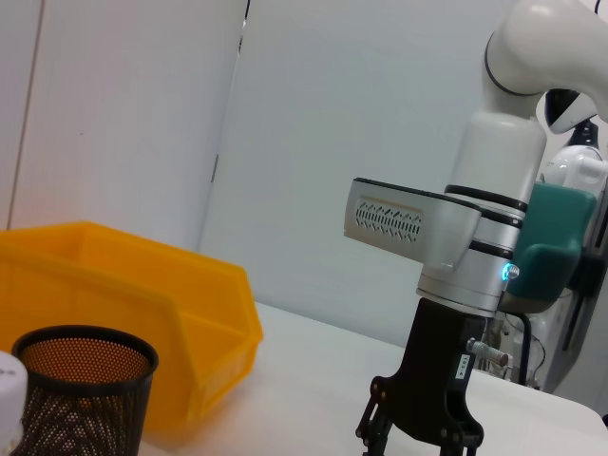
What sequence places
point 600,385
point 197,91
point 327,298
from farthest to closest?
point 600,385 → point 327,298 → point 197,91

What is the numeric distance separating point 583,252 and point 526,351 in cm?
50.5

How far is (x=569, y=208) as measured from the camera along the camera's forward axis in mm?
1627

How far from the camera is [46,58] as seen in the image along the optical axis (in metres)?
0.50

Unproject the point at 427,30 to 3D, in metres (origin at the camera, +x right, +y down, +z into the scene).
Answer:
(0.177, -0.272, 0.794)

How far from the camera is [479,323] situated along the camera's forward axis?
1.294 feet

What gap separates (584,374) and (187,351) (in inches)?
69.43

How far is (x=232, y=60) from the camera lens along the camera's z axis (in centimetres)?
84.9

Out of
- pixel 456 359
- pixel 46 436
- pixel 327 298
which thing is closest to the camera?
pixel 46 436

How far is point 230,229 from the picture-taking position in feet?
2.94

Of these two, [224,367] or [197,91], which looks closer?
[224,367]

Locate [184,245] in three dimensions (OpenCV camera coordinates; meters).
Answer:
(-0.169, 0.023, 0.867)

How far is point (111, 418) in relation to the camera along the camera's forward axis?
32.8 centimetres

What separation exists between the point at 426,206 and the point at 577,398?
1780 millimetres

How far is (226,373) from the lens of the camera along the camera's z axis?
1.639 feet

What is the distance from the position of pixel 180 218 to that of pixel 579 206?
47.98 inches

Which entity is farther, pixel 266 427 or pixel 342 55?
pixel 342 55

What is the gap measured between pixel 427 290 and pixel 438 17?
1.696 ft

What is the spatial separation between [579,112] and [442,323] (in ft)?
6.03

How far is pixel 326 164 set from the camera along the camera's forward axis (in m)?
0.85

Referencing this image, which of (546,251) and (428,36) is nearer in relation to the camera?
(428,36)

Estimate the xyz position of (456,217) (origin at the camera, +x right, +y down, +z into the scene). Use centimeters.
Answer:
(10.2, -0.9, 37.3)

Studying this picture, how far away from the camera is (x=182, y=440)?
47.0 cm
